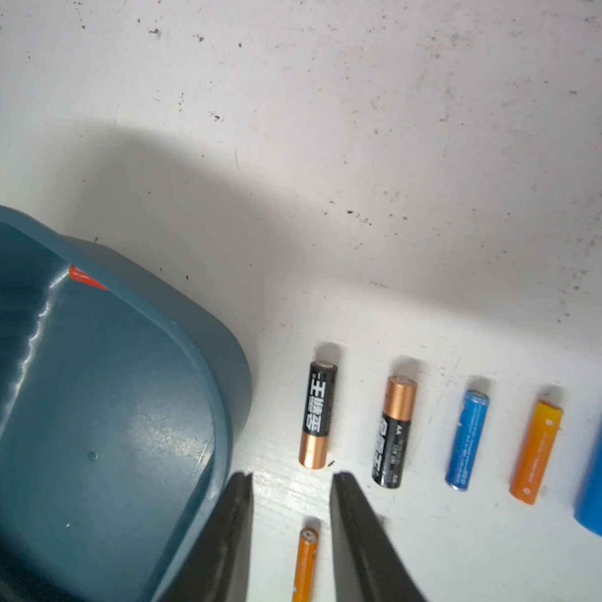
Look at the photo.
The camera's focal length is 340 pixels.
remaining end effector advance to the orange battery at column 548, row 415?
2.0 inches.
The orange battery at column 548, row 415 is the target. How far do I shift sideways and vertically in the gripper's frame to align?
Right 4.6 inches, down 0.8 inches.
